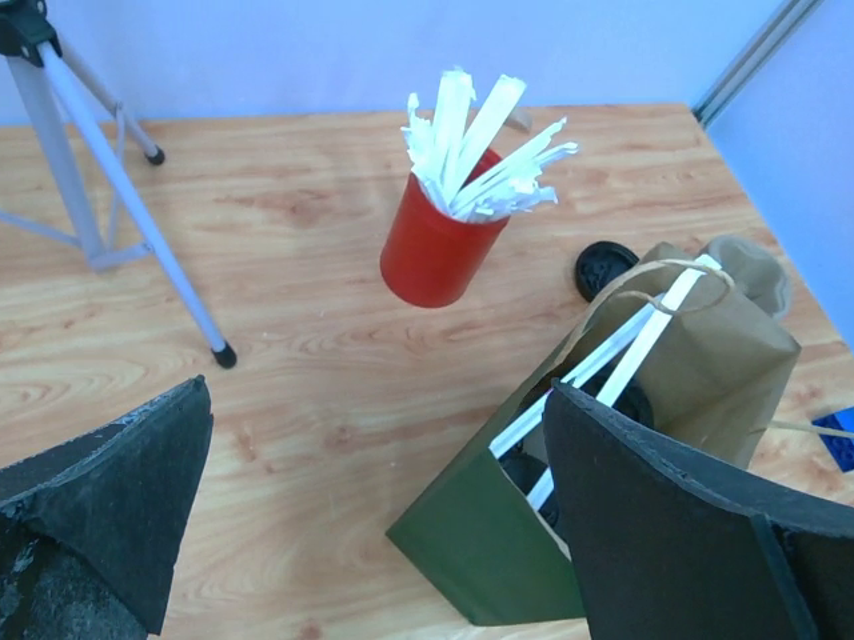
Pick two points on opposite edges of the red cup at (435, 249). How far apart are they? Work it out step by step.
Real size: about 9.5 cm
Edge pixels: (391, 229), (476, 268)
Apparent size = sqrt((476 - 391)^2 + (268 - 229)^2) = 94 px
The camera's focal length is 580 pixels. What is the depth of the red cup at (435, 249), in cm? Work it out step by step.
Depth = focal length * real size / apparent size = 580 * 9.5 / 94 = 58.6 cm
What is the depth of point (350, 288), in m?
0.64
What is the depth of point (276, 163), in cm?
70.3
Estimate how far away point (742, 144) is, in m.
0.91
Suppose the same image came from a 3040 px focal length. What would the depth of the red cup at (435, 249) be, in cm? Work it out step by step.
Depth = focal length * real size / apparent size = 3040 * 9.5 / 94 = 307.2 cm
